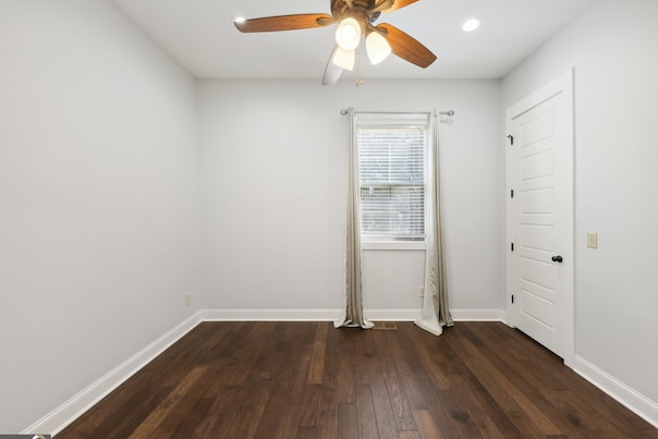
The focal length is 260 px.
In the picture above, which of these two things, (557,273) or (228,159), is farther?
(228,159)

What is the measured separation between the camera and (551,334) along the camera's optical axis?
2317 millimetres

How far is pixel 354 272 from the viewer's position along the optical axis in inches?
115

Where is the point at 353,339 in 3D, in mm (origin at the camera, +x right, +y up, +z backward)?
(247, -1205, -2619)

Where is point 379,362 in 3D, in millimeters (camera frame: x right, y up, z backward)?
(428, -1206, -2197)

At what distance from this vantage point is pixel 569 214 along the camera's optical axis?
83.3 inches

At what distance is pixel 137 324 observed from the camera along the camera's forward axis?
2145 millimetres

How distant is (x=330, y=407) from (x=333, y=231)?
1772 millimetres

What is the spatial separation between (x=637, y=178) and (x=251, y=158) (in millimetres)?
3208

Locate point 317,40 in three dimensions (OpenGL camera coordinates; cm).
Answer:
(-10, 157, -237)

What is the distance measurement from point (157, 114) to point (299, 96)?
1.45 m

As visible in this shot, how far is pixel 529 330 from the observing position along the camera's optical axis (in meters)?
2.59

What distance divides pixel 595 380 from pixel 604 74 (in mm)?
2187

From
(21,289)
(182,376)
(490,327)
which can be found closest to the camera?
(21,289)

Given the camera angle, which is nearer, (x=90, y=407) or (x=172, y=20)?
(x=90, y=407)

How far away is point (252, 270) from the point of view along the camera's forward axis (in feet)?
10.2

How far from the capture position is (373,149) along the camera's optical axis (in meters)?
3.16

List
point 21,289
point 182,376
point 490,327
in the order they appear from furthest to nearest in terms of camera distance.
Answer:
point 490,327 → point 182,376 → point 21,289

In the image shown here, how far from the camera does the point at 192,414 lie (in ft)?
5.34

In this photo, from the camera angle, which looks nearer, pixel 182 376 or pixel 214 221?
pixel 182 376

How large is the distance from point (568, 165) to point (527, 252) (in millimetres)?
909

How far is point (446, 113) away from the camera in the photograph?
9.90 feet

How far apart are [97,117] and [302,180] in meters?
1.80
